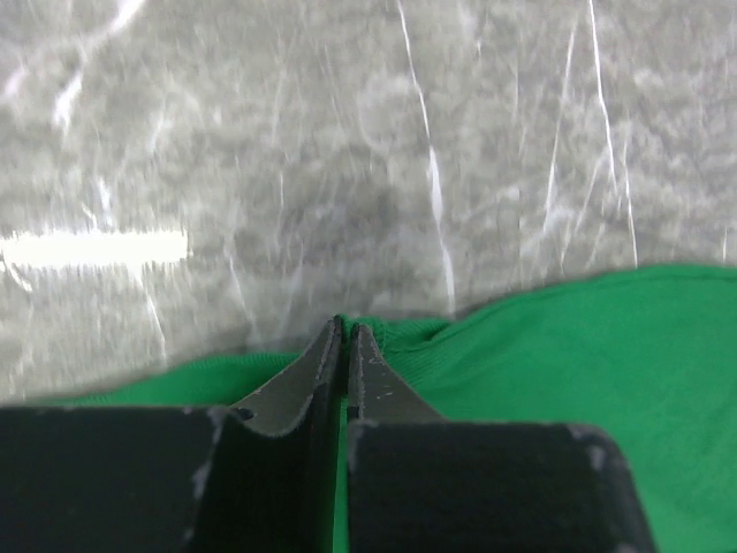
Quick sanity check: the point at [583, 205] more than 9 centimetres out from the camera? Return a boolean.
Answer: true
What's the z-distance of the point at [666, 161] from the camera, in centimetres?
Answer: The depth is 23.6 centimetres.
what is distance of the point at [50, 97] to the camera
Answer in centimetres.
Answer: About 15.5 centimetres from the camera.
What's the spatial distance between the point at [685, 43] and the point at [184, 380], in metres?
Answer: Best guess: 0.294 metres.
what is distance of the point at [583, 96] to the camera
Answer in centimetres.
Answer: About 21.8 centimetres from the camera.
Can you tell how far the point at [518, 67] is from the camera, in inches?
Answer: Maybe 8.1 inches.
